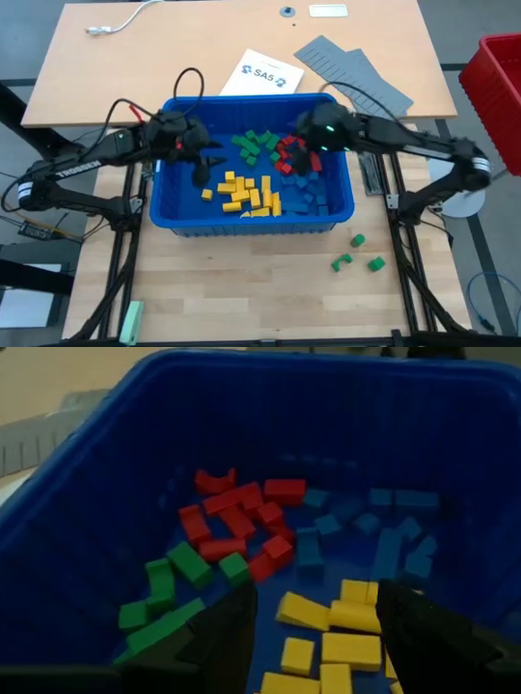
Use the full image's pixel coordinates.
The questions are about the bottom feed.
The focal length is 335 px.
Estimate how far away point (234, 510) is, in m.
0.489
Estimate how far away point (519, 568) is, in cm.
26.2
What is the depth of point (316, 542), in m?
0.446
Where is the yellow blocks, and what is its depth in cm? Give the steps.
Pixel: (332, 657)
Opposite edges: (321, 649), (380, 654)
Apparent size = √((380 - 321)² + (654 - 649)²) = 59 px
Actual size ≈ 6.0 cm
Distance from the camera = focal length · actual size / apparent size = 335 · 6.0 / 59 = 34.1 cm
